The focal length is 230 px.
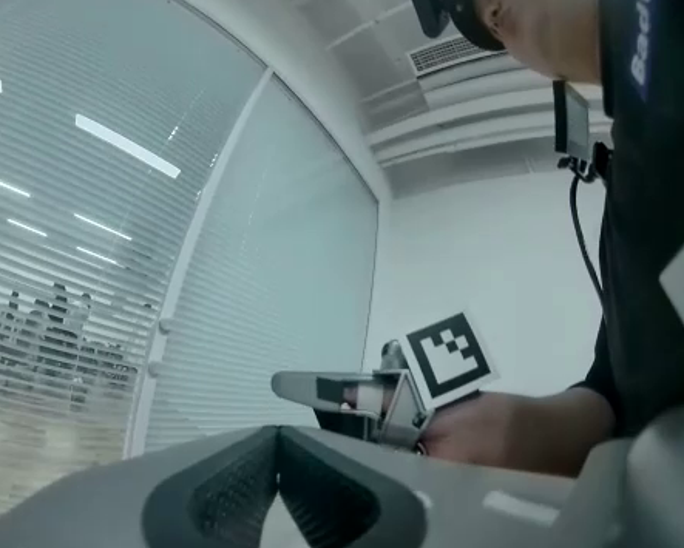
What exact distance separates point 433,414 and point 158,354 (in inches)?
20.67

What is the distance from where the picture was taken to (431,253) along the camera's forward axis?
1540mm

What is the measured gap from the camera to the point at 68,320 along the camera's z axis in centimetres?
24.8

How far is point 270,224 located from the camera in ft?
2.479

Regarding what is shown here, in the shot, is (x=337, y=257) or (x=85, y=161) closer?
(x=85, y=161)

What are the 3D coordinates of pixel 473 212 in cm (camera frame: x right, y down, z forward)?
(91.6, -44.1, 161.3)

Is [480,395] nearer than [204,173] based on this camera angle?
Yes

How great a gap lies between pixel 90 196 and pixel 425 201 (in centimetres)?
191.1

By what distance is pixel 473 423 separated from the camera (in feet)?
0.534

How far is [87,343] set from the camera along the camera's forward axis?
27.1cm

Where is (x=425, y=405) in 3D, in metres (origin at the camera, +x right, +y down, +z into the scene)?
(0.065, 0.093, 0.156)

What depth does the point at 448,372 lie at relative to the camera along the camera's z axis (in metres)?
0.165

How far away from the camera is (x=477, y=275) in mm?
1350

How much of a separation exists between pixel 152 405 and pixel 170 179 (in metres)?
0.563

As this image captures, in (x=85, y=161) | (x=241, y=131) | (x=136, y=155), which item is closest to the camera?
(x=85, y=161)

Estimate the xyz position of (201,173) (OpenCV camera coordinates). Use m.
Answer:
(-0.372, -0.298, 0.563)

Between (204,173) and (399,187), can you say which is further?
(399,187)

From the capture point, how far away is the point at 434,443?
0.164 m

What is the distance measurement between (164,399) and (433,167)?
2.332 m

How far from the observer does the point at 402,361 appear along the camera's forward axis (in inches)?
7.28

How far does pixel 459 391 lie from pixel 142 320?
0.566 m

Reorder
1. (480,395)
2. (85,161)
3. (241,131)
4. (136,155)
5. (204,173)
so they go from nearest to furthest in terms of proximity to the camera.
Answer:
1. (480,395)
2. (85,161)
3. (136,155)
4. (204,173)
5. (241,131)

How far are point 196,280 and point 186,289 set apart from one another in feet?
0.128
